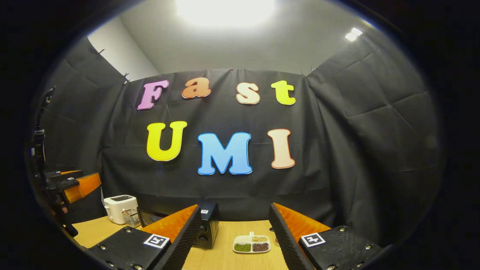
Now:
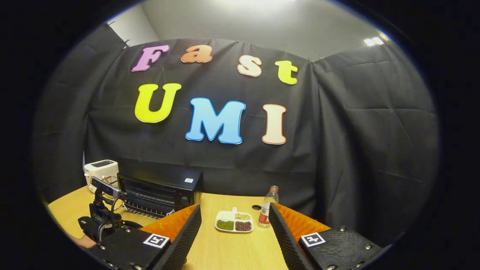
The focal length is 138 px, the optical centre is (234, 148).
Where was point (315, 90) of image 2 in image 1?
[314, 105]
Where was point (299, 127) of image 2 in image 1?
[306, 146]
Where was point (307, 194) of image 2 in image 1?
[325, 209]
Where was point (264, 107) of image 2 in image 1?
[269, 133]
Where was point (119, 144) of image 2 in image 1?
[136, 181]
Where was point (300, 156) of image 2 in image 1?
[312, 174]
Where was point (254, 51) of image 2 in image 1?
[248, 77]
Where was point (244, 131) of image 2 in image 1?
[253, 160]
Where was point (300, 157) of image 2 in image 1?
[312, 175]
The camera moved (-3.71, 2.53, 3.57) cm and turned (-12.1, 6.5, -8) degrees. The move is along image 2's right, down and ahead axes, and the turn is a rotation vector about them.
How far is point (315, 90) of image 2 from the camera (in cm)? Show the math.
In image 1: (314, 105)
Lens distortion: too large to triangulate
Depth by eye ≈ 86.5 cm
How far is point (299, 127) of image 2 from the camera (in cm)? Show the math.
In image 1: (306, 146)
Lens distortion: too large to triangulate
Depth by eye ≈ 84.5 cm
